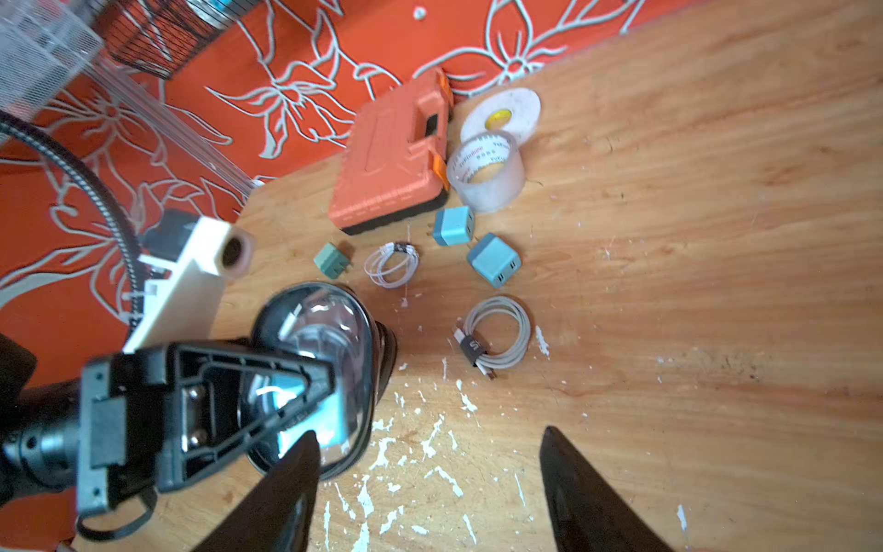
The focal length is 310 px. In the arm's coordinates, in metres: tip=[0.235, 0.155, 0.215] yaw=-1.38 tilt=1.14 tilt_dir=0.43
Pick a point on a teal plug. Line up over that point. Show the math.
Teal plug: pixel (324, 425)
Going straight down, the gripper lands at: (553, 482)
Gap right in the image: about -0.089 m
Gap up in the image: about 0.018 m
Image right, in the arm's axes = (cos(yaw), sin(yaw)) = (cos(-1.38), sin(-1.38)) = (0.190, -0.982)
Image up, in the arm's axes = (-sin(yaw), cos(yaw)) = (0.982, 0.190)
Move = gap right * image right + gap up * image up = -0.089 * (0.190, -0.982) + 0.018 * (0.982, 0.190) = (0.001, 0.091) m
Goal = tip + move = (0.235, 0.155) + (0.001, 0.091) = (0.236, 0.246) m
Distance to move = sqrt(0.001^2 + 0.091^2) = 0.091 m
Already lined up (within 0.02 m)? 0.091 >= 0.02, so no
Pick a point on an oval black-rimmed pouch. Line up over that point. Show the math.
Oval black-rimmed pouch: pixel (324, 330)
Going straight down, the gripper lands at: (553, 482)
Gap right in the image: about -0.092 m
Gap up in the image: about 0.067 m
Image right, in the arm's axes = (cos(yaw), sin(yaw)) = (cos(-1.38), sin(-1.38)) = (0.190, -0.982)
Image up, in the arm's axes = (-sin(yaw), cos(yaw)) = (0.982, 0.190)
Move = gap right * image right + gap up * image up = -0.092 * (0.190, -0.982) + 0.067 * (0.982, 0.190) = (0.048, 0.103) m
Goal = tip + move = (0.235, 0.155) + (0.048, 0.103) = (0.283, 0.258) m
Distance to move = sqrt(0.048^2 + 0.103^2) = 0.114 m
Already lined up (within 0.02 m)? 0.114 >= 0.02, so no
